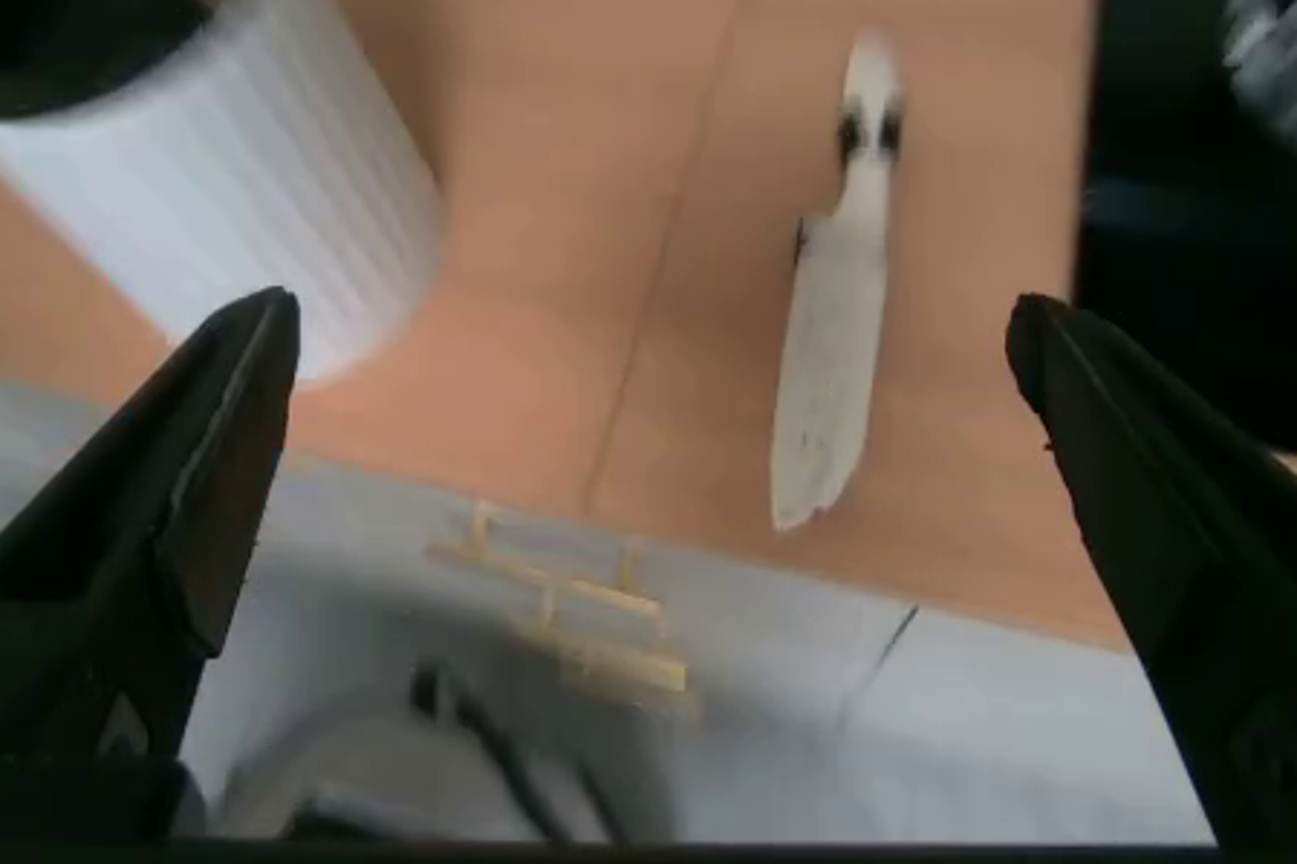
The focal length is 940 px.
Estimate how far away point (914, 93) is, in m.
0.537
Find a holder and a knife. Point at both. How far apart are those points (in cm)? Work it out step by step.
Holder: at (180, 114), depth ≈ 33.0 cm
Knife: at (833, 330), depth ≈ 45.8 cm
Offset across the image ≈ 27.3 cm
Depth offset = 45.8 − 33.0 = 12.8 cm
Total distance = √(offset across the image² + depth offset²) = √(27.3² + 12.8²) = 30.2 cm
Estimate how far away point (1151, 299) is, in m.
0.455
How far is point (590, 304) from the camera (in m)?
0.502
